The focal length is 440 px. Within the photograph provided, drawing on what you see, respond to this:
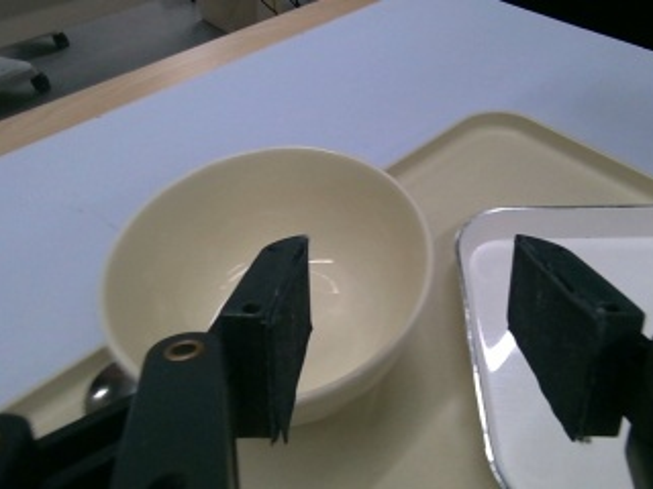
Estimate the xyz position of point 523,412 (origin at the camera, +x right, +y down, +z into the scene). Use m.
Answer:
(0.083, 0.071, 0.180)

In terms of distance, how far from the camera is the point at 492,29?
0.414 meters

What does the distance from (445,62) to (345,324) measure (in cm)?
27.4

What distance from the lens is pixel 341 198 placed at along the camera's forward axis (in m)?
0.207

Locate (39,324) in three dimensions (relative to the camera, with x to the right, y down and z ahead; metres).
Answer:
(-0.144, 0.041, 0.236)

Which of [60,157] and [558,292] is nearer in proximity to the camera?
[558,292]

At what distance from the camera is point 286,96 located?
358 mm

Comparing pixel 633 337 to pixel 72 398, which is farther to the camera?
pixel 72 398

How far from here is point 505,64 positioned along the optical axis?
0.371 m

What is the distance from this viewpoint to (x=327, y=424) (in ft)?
0.608

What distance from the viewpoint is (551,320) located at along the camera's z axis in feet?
0.261

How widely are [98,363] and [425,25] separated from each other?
0.401 m

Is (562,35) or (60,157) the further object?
(562,35)

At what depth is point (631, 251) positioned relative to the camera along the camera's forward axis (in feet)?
0.747

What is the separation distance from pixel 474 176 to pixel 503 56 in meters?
0.172

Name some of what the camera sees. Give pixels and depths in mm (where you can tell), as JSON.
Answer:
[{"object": "metal spoon", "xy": [107, 386], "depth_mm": 186}, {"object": "white square plate", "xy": [645, 296]}, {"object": "empty cream bowl", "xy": [221, 223], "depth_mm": 212}]

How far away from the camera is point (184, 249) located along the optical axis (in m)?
0.203

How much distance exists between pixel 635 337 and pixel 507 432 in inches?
5.09
